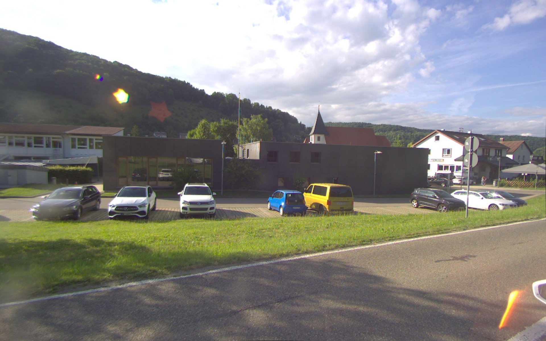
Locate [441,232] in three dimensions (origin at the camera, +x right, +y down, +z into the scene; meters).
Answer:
(4.20, 1.47, 7.09)

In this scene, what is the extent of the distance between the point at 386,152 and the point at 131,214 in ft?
95.4

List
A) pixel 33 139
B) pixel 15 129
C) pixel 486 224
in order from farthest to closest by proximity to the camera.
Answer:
pixel 33 139 > pixel 15 129 > pixel 486 224

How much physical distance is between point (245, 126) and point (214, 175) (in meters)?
42.4

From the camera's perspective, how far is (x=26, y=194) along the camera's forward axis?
21.4 m

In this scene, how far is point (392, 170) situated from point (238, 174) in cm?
1965

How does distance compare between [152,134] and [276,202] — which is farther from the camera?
[152,134]

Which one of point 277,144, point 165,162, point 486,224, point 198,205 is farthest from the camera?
point 165,162

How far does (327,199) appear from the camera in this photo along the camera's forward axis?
16937 mm

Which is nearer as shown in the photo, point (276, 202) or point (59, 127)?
point (276, 202)

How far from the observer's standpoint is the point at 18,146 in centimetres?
3999

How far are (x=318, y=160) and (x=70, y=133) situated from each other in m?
36.8

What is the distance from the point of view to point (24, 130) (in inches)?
1560

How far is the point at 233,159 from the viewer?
27.2 metres

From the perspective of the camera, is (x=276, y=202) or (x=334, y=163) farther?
(x=334, y=163)

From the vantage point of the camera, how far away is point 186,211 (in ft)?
52.8

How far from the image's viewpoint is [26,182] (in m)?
25.8

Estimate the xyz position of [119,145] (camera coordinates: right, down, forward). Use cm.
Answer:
(-1423, -242, 2567)

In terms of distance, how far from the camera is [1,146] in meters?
39.4

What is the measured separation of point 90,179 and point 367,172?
3432 cm

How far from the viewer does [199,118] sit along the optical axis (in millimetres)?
55687

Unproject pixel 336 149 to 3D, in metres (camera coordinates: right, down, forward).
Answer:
(7.04, -2.60, 32.11)

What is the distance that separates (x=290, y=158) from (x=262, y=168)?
7862 mm
